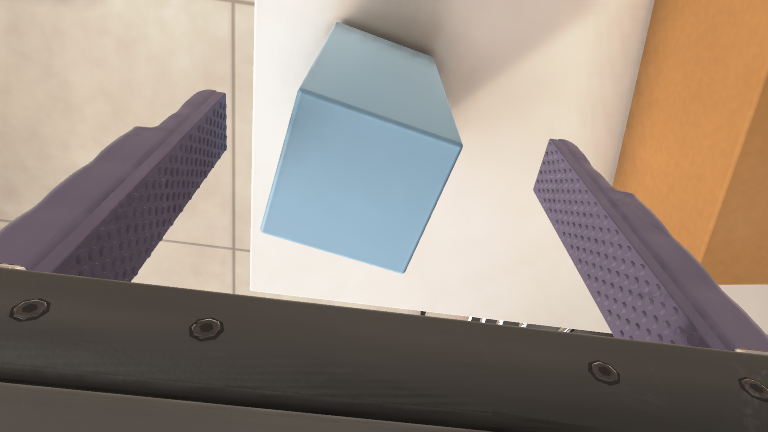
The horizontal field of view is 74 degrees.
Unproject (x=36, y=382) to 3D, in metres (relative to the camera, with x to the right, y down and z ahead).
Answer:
(-0.043, 0.020, 0.062)

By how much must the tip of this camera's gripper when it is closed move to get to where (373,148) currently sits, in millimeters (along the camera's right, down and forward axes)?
(-5, 2, 0)

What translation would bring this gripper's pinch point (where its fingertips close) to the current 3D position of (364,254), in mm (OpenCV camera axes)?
(-10, 47, 26)

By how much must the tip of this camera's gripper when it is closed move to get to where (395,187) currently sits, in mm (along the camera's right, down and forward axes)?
(4, 17, 9)

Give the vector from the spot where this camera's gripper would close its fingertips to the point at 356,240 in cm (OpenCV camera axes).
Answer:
(-1.4, 4.1, 2.2)

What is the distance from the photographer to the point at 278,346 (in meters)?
0.071

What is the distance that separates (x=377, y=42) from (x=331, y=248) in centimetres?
15.4

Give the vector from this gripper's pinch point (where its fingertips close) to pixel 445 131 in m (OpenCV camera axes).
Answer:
(0.025, -0.006, 0.006)

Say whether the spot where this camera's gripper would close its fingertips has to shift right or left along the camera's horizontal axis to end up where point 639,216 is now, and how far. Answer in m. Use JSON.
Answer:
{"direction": "right", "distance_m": 0.074}

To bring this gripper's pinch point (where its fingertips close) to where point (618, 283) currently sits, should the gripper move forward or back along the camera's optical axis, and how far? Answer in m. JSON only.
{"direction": "back", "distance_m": 0.066}

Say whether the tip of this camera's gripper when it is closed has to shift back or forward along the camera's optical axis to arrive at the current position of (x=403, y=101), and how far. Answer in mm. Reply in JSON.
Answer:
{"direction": "forward", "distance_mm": 22}

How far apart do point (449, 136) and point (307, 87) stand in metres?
0.060

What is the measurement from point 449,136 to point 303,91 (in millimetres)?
61

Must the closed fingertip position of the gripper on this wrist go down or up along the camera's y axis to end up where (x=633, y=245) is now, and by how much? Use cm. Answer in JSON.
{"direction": "down", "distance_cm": 3.7}

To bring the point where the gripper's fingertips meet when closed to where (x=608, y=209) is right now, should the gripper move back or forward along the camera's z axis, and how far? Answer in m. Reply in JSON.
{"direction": "back", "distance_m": 0.053}

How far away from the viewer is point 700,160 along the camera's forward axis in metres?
0.278

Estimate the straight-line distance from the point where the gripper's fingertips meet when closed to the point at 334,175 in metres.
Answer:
0.026

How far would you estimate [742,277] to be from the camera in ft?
0.939

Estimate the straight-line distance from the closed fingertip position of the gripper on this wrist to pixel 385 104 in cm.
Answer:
2.0

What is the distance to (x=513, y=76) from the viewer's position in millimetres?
351
